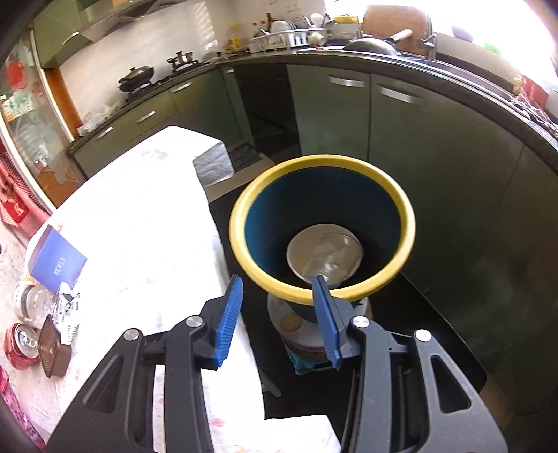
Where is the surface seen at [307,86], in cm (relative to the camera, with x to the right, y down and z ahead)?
(10.9, -50.5, 63.3)

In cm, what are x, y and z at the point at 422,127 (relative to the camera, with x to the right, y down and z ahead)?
(33.2, -23.1, 36.4)

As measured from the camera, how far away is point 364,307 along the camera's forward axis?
0.395 m

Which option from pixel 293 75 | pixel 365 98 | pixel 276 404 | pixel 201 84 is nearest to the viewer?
pixel 365 98

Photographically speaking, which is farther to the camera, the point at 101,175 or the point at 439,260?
the point at 439,260

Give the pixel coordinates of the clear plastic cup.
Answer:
[327,261]

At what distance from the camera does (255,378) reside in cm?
17.8

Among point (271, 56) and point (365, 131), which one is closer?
point (365, 131)

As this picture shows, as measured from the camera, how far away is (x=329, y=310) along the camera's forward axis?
8.8 cm

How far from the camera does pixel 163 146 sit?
14.17 inches

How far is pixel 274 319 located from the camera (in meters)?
0.422

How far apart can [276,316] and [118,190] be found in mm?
410

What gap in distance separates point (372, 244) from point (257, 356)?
65.0 centimetres

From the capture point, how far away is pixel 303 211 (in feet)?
1.214

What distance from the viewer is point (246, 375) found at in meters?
0.165

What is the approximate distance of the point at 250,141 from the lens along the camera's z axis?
154.7 cm

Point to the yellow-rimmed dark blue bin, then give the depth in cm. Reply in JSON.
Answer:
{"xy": [308, 194], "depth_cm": 35.1}

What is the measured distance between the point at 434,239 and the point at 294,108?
71.5 centimetres

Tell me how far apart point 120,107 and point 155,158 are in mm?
1512
